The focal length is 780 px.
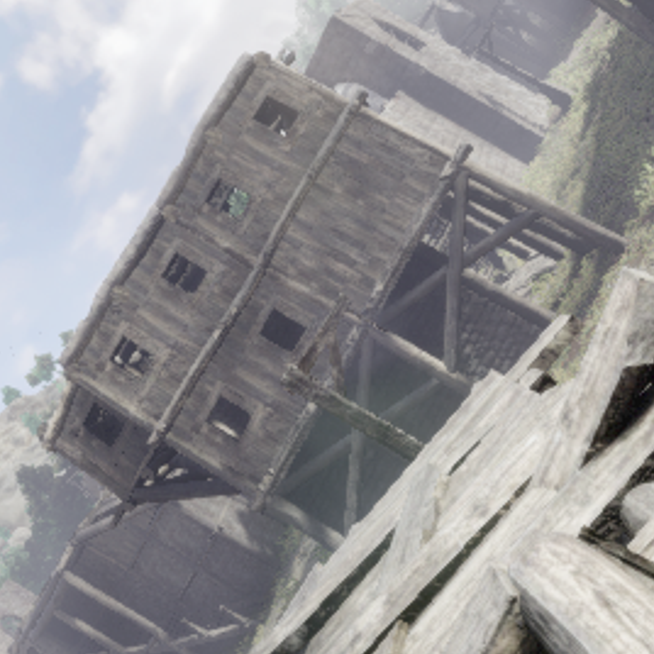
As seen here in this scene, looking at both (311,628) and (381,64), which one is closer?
(311,628)

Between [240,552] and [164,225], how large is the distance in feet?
76.8

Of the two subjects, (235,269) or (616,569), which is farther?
(235,269)

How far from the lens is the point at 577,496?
12.6 feet

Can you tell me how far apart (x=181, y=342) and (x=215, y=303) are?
1232mm

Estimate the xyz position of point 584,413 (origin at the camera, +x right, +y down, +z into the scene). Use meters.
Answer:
(1.34, 0.43, 4.12)

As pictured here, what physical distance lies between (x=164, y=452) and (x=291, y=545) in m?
14.9

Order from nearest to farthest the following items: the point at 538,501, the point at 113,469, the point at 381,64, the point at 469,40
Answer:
the point at 538,501
the point at 113,469
the point at 381,64
the point at 469,40

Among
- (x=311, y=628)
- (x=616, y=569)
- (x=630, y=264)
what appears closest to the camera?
(x=616, y=569)

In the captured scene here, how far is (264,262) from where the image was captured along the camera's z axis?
61.2ft

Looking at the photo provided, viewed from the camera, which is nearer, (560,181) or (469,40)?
(560,181)

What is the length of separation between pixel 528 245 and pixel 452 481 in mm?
18433

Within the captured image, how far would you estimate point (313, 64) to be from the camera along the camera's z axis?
36.3 m

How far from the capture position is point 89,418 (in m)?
21.6

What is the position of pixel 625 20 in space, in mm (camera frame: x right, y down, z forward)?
(8043, -8296, 20211)

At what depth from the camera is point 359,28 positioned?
115ft

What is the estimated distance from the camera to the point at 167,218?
61.6 ft

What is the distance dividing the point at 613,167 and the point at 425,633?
2079cm

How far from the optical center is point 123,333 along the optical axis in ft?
61.8

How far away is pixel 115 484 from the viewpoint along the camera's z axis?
21.1 meters

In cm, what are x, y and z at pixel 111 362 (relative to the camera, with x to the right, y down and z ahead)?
(-517, 75, 1892)

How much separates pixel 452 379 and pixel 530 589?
52.2ft

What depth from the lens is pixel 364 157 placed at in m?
18.7
